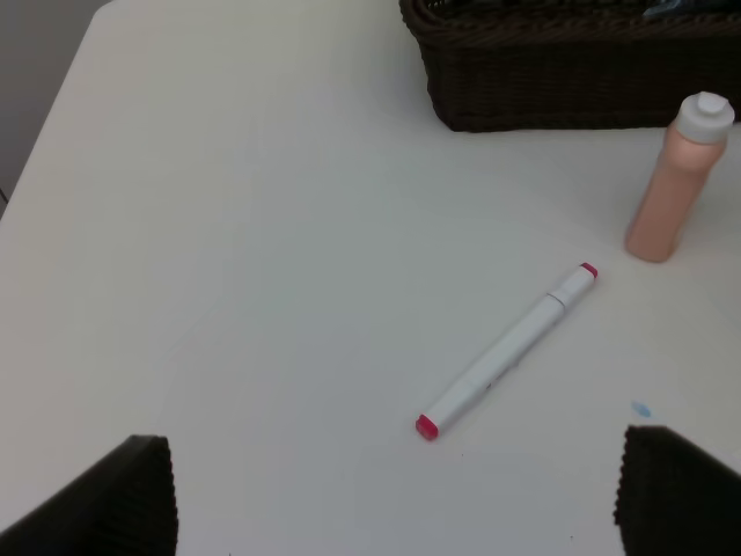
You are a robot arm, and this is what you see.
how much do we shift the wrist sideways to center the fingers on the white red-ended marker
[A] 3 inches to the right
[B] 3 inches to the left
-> A
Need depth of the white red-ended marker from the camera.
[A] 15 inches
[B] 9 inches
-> A
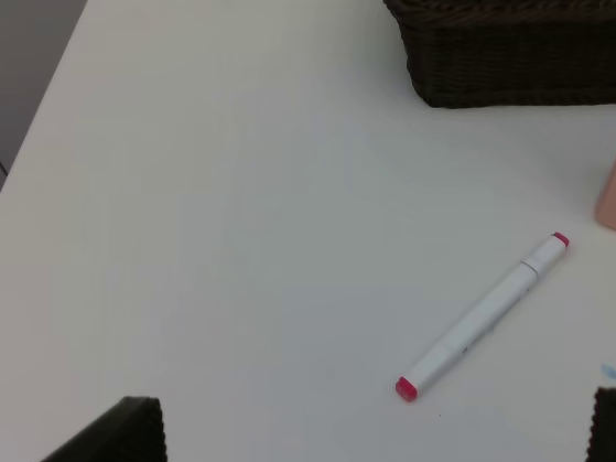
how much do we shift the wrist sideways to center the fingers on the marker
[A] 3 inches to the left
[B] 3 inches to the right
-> B
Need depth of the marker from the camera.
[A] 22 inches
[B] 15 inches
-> B
